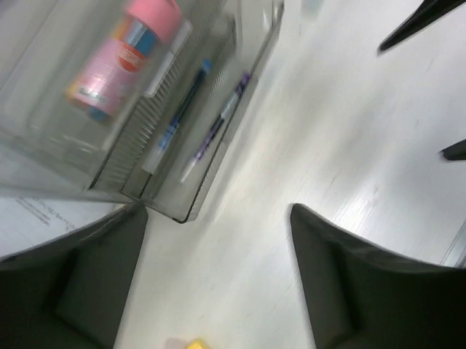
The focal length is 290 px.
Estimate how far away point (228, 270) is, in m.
0.355
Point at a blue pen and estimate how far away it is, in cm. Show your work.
Pixel: (164, 141)
Endpoints: (147, 171), (208, 60)
Span in pixels = √((208 - 147)² + (171 - 60)²) = 127 px
Physical span ≈ 15.3 cm
Distance from the camera = focal length · physical span / span in pixels = 290 · 15.3 / 127 = 34.9 cm
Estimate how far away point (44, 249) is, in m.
0.085
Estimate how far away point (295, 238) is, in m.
0.135
